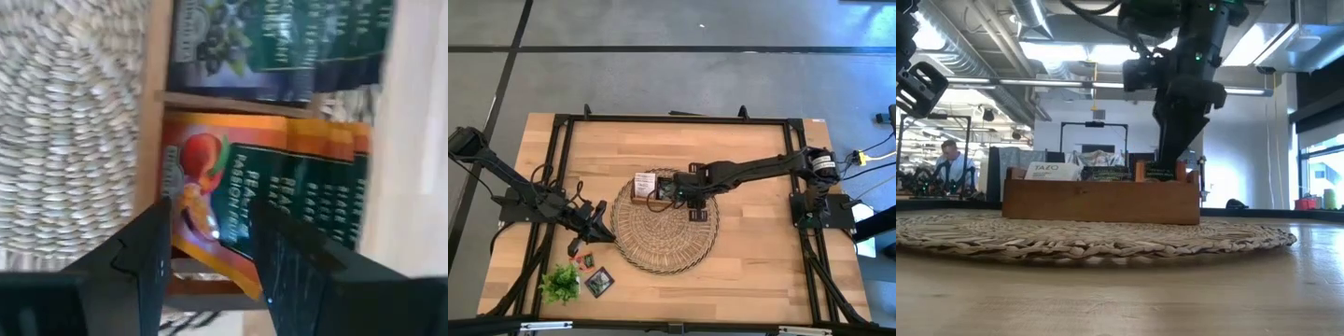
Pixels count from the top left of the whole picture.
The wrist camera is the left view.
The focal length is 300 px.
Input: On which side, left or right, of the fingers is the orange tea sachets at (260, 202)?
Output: right
